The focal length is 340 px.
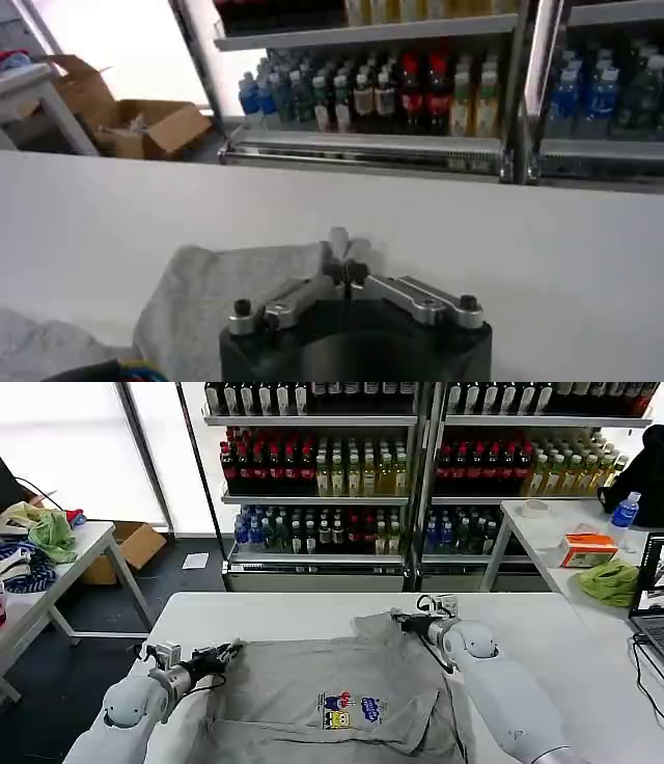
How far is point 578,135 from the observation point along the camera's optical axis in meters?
0.901

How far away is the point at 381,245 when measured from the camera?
0.768ft

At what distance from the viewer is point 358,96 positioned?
105.3 centimetres

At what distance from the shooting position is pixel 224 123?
1223mm

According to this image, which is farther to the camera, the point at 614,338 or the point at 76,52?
the point at 76,52

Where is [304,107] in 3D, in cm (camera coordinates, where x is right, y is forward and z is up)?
(-10.6, 116.1, 30.5)

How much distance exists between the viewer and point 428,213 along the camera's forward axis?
25.1 centimetres

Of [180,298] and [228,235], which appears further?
[228,235]

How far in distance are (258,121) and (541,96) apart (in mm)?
898

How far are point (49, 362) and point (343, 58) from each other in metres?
1.159

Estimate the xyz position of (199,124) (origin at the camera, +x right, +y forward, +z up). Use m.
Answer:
(-0.808, 2.019, 0.428)

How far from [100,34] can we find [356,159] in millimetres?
2064

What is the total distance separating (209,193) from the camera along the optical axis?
1.053 feet

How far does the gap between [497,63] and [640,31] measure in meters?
0.340

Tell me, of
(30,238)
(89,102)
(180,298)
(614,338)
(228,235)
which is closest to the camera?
(614,338)

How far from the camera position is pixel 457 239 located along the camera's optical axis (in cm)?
22.6

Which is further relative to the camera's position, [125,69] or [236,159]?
[125,69]

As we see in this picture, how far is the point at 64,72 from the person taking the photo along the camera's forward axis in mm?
2123

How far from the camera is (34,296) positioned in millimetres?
256

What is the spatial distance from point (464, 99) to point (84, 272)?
943 mm

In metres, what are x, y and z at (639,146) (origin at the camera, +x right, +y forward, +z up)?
(0.762, 0.852, 0.128)

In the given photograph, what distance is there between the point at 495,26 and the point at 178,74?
1917 millimetres

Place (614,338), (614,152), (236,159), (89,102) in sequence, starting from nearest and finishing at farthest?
(614,338) < (614,152) < (236,159) < (89,102)
